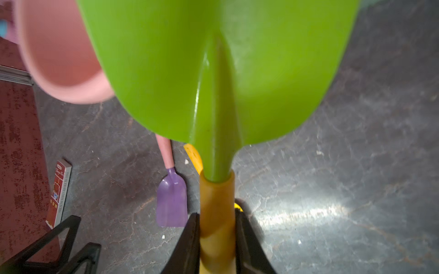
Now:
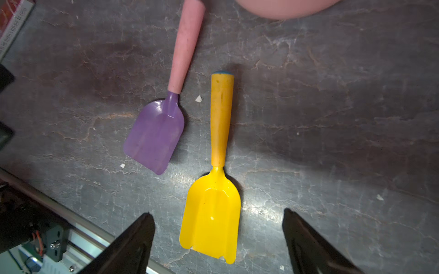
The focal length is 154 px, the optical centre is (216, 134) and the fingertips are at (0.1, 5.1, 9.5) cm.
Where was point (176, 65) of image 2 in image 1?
[163, 151]
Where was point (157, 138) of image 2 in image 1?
[175, 202]
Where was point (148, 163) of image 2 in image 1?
[176, 223]
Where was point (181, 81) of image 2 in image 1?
[171, 158]
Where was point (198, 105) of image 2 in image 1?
[188, 165]
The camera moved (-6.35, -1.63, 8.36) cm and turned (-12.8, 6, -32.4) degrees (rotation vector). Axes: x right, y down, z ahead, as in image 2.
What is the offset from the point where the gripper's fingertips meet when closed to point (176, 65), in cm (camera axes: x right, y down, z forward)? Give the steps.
In image 1: (163, 151)
Lens distortion: small
Without the rotation = (163, 151) rotated by (12.8, -6, 32.4) degrees = (152, 80)
Disparity in x = 152 - 176 = -24 px
Pixels from centre = 152 - 216 = -64 px
Depth = (focal length · move right - pixels from centre · move ahead) / disparity = (154 · (-6.35) - (-64) · 8.36) / (-24) = (-977.9 - (-535.04)) / (-24) = -442.86 / (-24) = 18.5 cm
Right of the camera ≈ -4.8 cm
Down from the camera ≈ -7.7 cm
From the fingertips = (right, down, depth) - fingertips = (-4.8, -7.7, 18.5) - (0.1, 5.1, 9.5) = (-4.9, -12.8, 9.0) cm
Is that point where the fingertips would close? no
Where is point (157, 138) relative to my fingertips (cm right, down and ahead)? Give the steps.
In image 1: (175, 202)
Lens distortion: small, but non-square pixels can throw off triangulation
Depth by eye ≈ 21.3 cm
Right of the camera = (x - centre x) · depth / focal length = (157 - 216) · 21.3 / 154 = -8.2 cm
Down from the camera = (y - centre y) · depth / focal length = (138 - 134) · 21.3 / 154 = 0.6 cm
From the fingertips = (right, down, depth) - fingertips = (-8.2, 0.6, 21.3) - (0.1, 5.1, 9.5) = (-8.3, -4.5, 11.8) cm
Is that point where the fingertips would close? no
